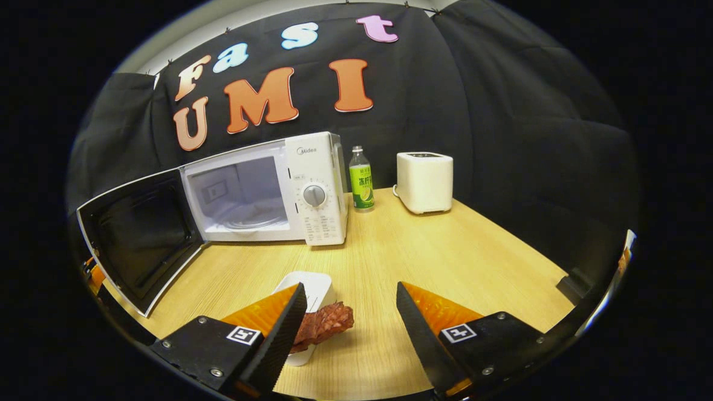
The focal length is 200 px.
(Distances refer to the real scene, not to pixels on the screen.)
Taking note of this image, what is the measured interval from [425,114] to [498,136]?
1.100ft

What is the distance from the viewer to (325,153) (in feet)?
1.058

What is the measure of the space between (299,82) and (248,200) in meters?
0.568

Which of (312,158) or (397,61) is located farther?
(397,61)

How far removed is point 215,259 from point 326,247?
0.300m

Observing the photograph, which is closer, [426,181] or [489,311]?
[489,311]

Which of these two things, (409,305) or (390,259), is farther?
(390,259)

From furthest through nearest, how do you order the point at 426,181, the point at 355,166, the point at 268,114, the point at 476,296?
the point at 268,114, the point at 355,166, the point at 426,181, the point at 476,296

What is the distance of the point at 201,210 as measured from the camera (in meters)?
0.418

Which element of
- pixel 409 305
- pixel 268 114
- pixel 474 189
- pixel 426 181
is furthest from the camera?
pixel 474 189

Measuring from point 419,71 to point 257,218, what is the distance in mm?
900

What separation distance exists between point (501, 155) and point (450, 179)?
1.391 ft

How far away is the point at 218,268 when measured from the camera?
333mm

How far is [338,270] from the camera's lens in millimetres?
324

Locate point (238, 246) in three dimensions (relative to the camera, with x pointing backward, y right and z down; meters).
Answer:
(-0.437, -0.320, 0.142)

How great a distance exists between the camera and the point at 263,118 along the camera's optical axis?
2.172 ft

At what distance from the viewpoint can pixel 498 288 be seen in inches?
7.90

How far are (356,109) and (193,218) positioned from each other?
2.363 ft

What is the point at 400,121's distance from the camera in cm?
70.8

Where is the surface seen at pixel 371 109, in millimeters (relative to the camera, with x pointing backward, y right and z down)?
(-685, 61, -414)

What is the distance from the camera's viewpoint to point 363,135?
0.725 m

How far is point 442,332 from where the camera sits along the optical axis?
6.7 centimetres

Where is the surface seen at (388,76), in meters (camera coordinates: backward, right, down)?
(-0.633, 0.138, -0.585)
